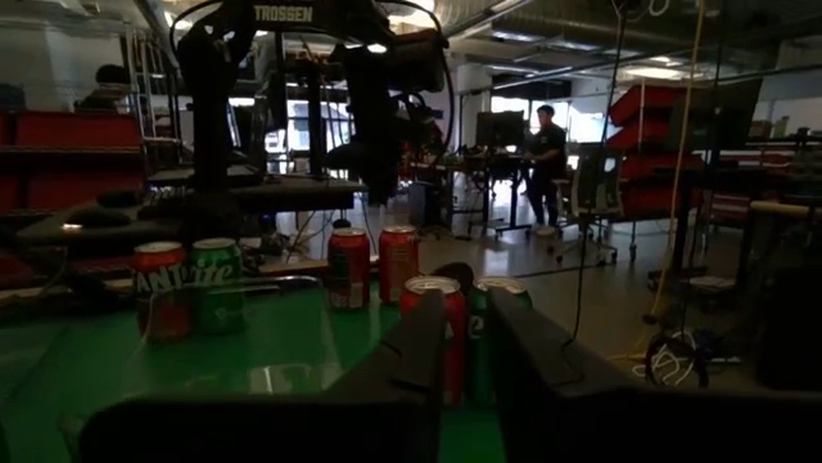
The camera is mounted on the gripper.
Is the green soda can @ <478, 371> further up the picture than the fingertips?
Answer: No.
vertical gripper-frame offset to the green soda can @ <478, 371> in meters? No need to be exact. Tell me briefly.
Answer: 0.22 m down in the wrist view.
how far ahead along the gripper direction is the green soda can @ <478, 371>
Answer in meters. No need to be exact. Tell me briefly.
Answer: 0.24 m along the approach axis.
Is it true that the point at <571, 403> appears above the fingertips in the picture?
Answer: No.
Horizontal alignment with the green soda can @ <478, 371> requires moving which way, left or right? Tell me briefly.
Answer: Right, no doubt.
